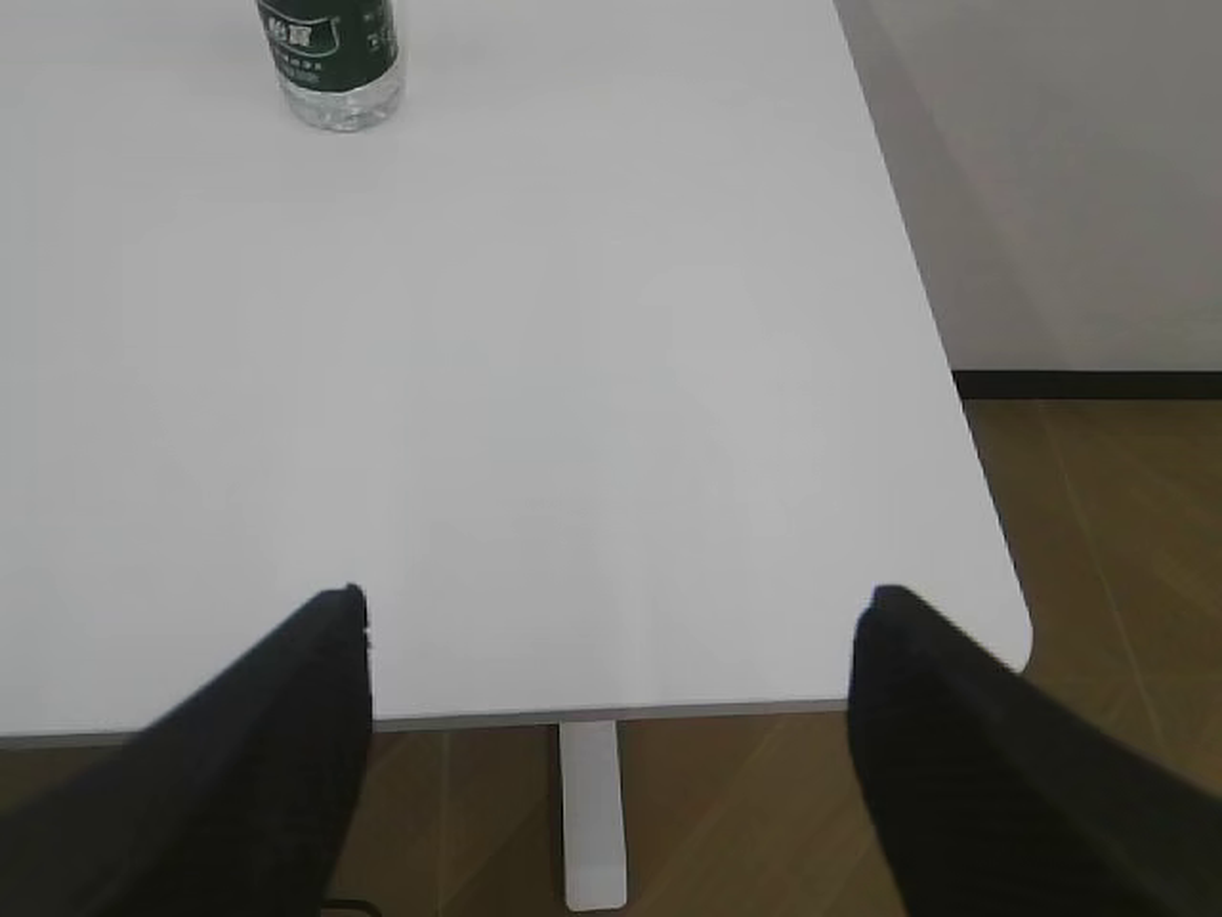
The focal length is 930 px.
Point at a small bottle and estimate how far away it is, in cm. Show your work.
Pixel: (333, 46)
Opposite edges: (275, 65), (400, 65)
Size in the image = 400 - 275 = 125 px
Actual size ≈ 5.5 cm
Distance = focal length * actual size / size in the image = 930 * 5.5 / 125 = 40.9 cm
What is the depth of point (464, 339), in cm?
39.5
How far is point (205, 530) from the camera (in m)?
0.339
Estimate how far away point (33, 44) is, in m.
0.458
